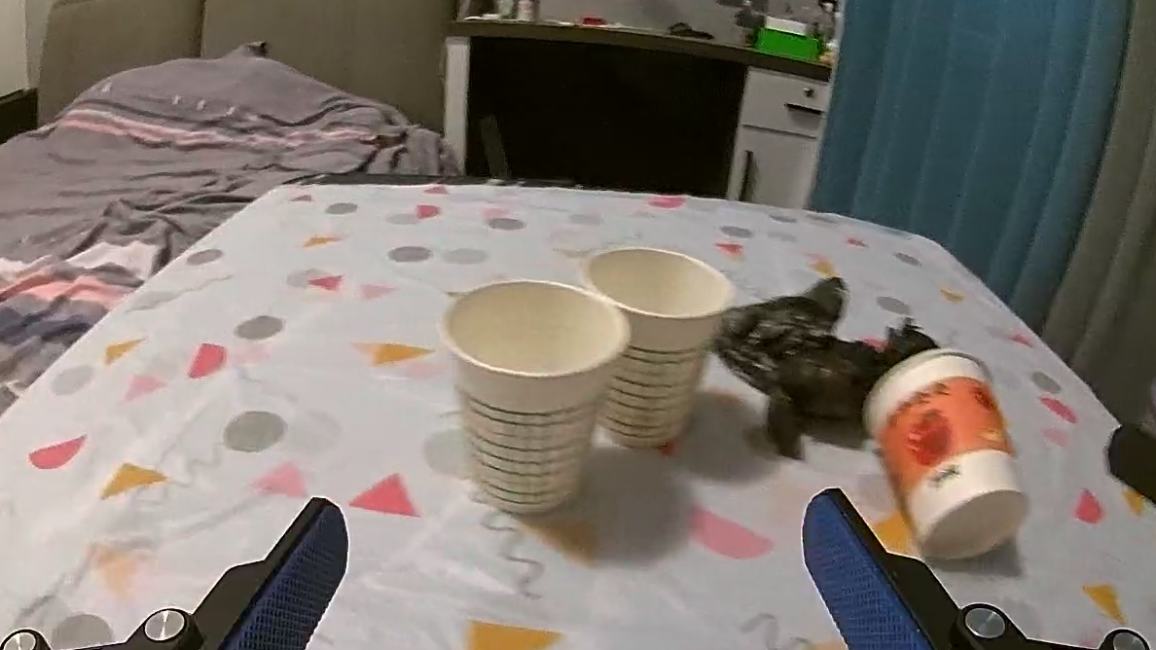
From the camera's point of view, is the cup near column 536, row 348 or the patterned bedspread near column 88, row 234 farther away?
the patterned bedspread

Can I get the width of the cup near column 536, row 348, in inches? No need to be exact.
2 in

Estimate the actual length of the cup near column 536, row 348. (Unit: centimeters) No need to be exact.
9 cm

